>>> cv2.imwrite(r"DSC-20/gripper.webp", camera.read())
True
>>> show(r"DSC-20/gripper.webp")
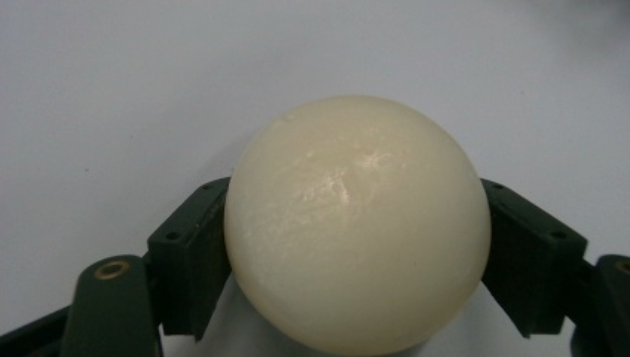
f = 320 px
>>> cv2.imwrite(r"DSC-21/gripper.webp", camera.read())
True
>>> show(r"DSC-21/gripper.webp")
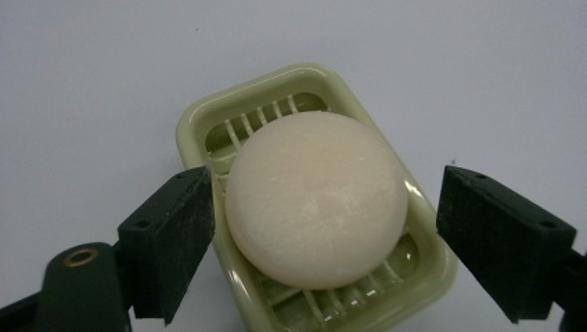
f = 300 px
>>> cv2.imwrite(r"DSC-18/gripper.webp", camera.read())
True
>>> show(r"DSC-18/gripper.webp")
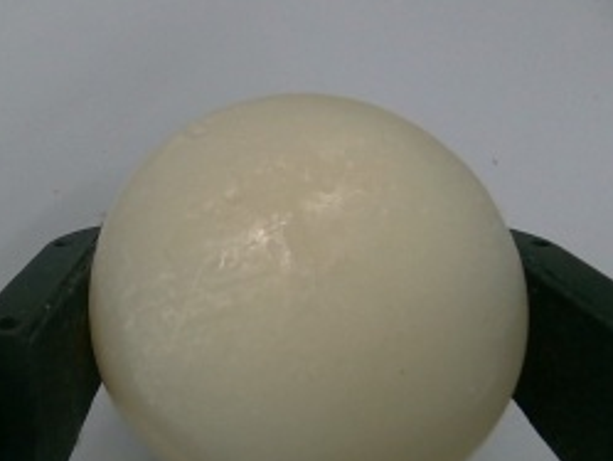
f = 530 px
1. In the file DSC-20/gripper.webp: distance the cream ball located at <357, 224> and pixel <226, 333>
Roughly 5.7 centimetres.
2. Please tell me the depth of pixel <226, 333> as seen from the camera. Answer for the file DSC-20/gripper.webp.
9.3 centimetres.
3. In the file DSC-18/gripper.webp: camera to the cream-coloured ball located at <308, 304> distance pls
I'd say 6.7 centimetres.
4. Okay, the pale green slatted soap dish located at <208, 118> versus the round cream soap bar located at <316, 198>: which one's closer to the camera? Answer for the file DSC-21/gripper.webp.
The round cream soap bar, I think.
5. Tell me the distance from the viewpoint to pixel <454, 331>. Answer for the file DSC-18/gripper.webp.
Roughly 7.2 centimetres.
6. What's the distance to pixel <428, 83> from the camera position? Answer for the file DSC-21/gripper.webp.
Somewhere near 18.7 centimetres.
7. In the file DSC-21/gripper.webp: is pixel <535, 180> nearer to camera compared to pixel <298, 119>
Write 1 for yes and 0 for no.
0
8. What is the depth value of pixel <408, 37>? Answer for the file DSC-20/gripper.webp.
It's about 14.3 centimetres away.
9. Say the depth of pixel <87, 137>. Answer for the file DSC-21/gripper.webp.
Maybe 16.9 centimetres.
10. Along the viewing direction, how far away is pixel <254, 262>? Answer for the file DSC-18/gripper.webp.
It's roughly 6.8 centimetres from the lens.
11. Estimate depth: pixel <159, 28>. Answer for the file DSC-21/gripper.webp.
Somewhere near 20.6 centimetres.
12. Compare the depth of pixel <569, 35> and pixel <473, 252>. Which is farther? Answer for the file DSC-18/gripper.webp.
Pixel <569, 35> is the farther one.
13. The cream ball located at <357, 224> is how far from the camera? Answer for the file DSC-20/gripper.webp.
6.5 centimetres or so.
